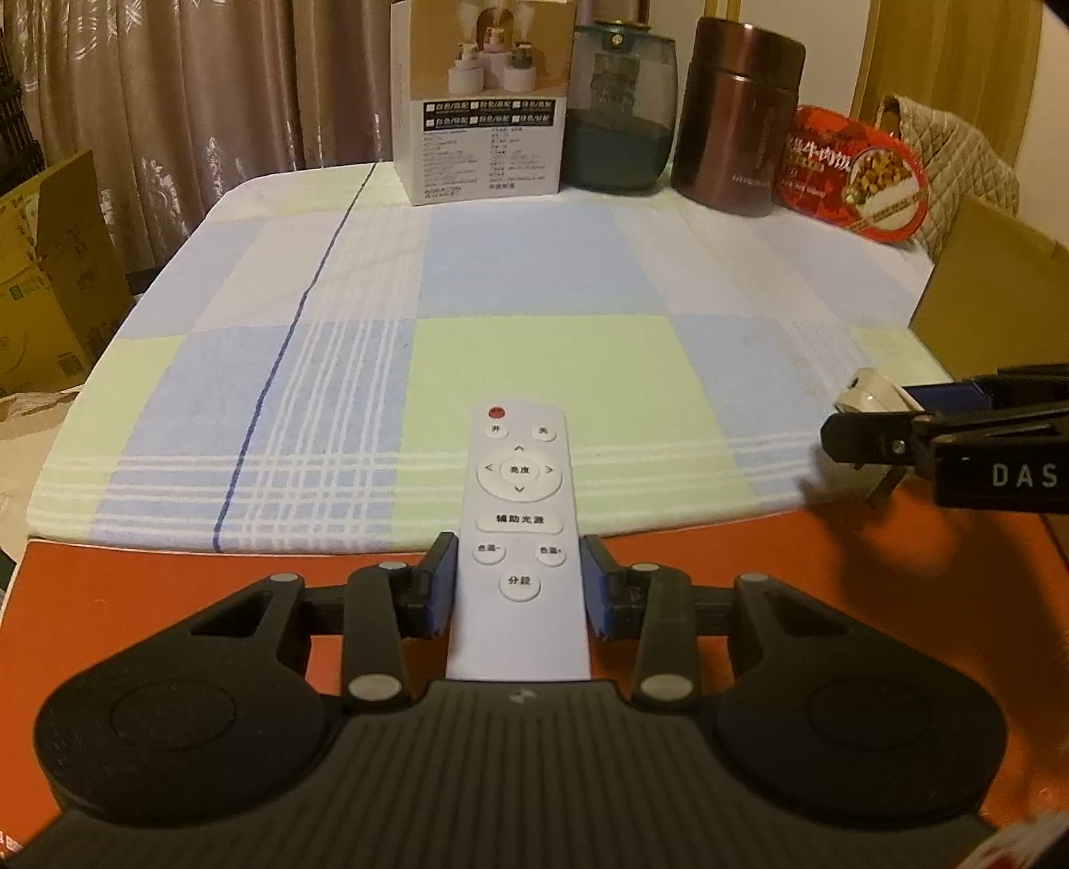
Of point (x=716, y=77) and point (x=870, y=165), point (x=716, y=77) is higher.
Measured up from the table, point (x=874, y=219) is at 2.8 centimetres.
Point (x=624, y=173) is 2.2 centimetres above the table.
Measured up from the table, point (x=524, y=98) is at 8.9 centimetres.
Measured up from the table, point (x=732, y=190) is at 2.4 centimetres.
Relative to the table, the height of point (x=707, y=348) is 0.0 centimetres.
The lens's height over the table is 16.1 centimetres.
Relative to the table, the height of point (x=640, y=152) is 4.3 centimetres.
